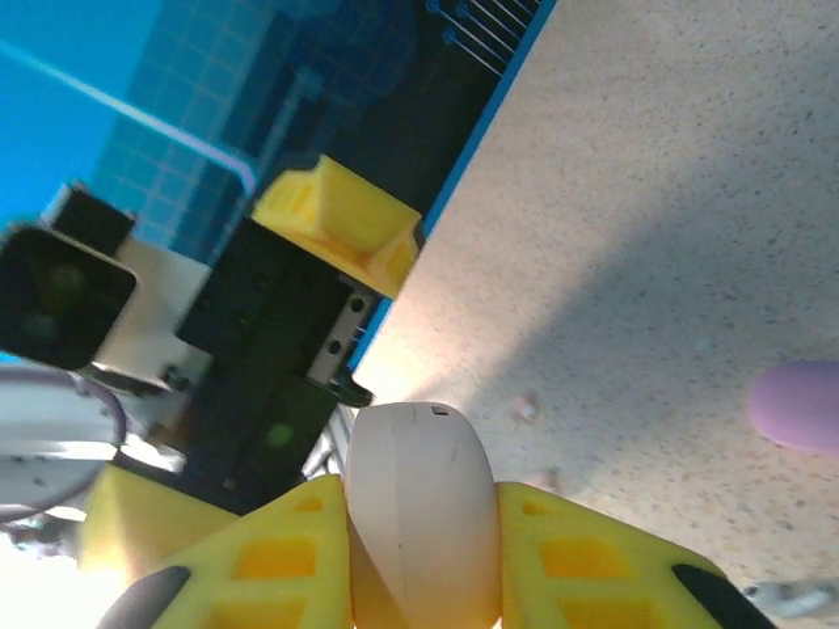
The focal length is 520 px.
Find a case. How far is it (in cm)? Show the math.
Location: (420, 505)
Opposite edges: (350, 515), (496, 515)
Size in the image = 496 - 350 = 146 px
Real size ~ 2.3 cm
Distance = focal length * real size / size in the image = 520 * 2.3 / 146 = 8.2 cm
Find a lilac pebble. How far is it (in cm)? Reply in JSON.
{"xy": [797, 406], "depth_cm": 22.6}
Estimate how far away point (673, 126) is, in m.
0.398
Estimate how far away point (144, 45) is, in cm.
59.6
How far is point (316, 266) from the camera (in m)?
0.197
